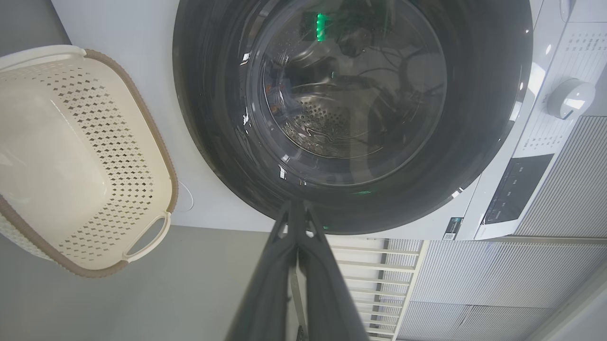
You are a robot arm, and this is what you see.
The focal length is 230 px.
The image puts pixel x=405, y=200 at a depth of 37.7 cm.
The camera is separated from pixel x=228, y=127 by 35.3 cm.
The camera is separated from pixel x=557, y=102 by 28.9 cm.
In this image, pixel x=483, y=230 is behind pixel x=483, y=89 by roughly 16.0 cm.
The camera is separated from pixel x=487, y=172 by 36.0 cm.
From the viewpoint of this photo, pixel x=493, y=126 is 28.0 cm away.
